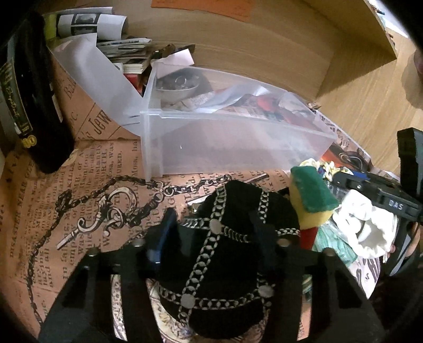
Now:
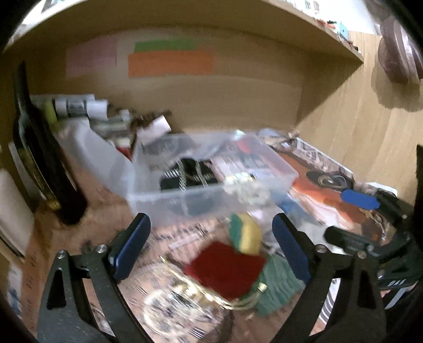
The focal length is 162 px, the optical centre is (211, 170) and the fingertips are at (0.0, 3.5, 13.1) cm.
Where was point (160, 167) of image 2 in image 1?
[174, 105]
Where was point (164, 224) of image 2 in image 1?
[181, 170]
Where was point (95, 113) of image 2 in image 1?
[107, 29]
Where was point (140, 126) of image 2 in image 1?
[156, 58]
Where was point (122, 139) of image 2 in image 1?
[132, 66]
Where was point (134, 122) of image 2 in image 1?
[150, 51]
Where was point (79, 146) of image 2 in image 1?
[78, 63]
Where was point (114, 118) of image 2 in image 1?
[128, 40]
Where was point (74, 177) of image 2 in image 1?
[62, 105]
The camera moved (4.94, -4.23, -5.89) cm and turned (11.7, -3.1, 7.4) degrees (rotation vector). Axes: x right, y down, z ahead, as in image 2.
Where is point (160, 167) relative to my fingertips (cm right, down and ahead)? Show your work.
In image 1: (174, 105)
Lens distortion: too large to triangulate
Estimated depth ≈ 33.3 cm
Right of the camera ≈ -10.8 cm
Down from the camera ≈ -0.5 cm
From the fingertips = (right, down, depth) - fingertips = (-10.8, -0.5, 33.3) - (0.0, 3.5, 13.1) = (-10.8, -4.0, 20.2) cm
Between the fingers? no
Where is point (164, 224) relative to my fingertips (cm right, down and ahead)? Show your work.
In image 1: (181, 170)
Lens distortion: too large to triangulate
Estimated depth ≈ 21.5 cm
Right of the camera ≈ -6.7 cm
Down from the camera ≈ 7.7 cm
From the fingertips = (right, down, depth) - fingertips = (-6.7, 7.7, 21.5) - (0.0, 3.5, 13.1) = (-6.7, 4.2, 8.4) cm
Between the fingers? no
